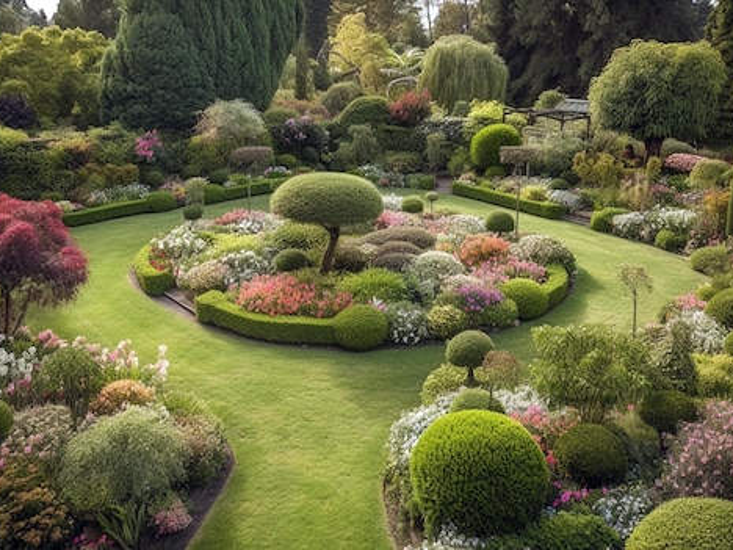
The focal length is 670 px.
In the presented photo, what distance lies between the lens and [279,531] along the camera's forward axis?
7.78 meters

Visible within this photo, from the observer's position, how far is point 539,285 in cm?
1453

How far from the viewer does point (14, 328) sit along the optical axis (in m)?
12.0

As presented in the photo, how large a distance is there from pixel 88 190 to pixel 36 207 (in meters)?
13.5

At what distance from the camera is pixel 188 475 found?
8.51 metres

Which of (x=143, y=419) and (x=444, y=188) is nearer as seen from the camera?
(x=143, y=419)

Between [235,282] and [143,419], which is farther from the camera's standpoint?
[235,282]

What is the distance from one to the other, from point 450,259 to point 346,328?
3668 mm

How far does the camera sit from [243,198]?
85.6ft

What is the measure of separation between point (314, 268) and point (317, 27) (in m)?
51.0

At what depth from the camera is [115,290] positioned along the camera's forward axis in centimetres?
1607

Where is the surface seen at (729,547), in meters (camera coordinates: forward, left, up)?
(5.35, -2.94, -2.21)

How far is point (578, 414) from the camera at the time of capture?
347 inches

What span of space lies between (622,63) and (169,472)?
22.6 meters

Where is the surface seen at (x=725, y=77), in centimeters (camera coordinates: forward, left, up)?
(2439, -1329, 730)

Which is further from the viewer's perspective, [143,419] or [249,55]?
[249,55]

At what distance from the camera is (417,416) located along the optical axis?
29.9 feet

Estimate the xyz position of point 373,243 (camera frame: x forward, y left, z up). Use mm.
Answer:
(16687, -179, 784)

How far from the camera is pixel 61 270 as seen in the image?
1092cm

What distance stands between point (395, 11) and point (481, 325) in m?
55.4

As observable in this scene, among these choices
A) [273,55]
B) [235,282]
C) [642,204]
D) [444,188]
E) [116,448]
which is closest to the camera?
[116,448]

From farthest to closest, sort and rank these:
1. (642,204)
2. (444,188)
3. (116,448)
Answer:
(444,188), (642,204), (116,448)

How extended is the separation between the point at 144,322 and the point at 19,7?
2864 inches
